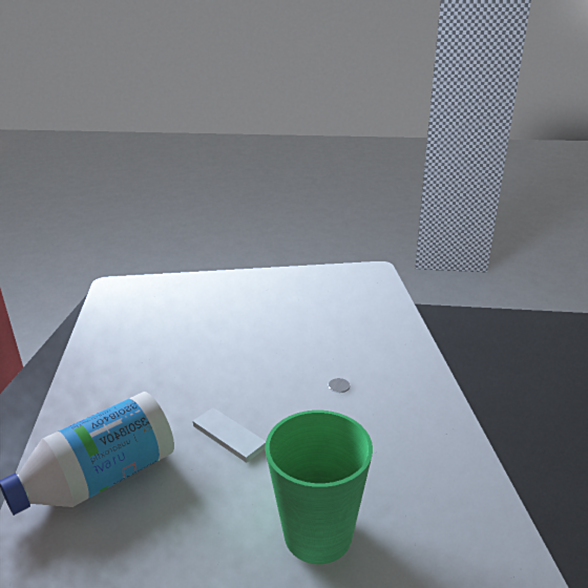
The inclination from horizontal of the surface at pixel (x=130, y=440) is 54 degrees.
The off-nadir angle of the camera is 61 degrees.
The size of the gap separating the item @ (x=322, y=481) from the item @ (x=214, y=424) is 7.2 cm.
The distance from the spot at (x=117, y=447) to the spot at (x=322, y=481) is 17.3 cm.
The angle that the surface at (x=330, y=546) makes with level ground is 83 degrees.
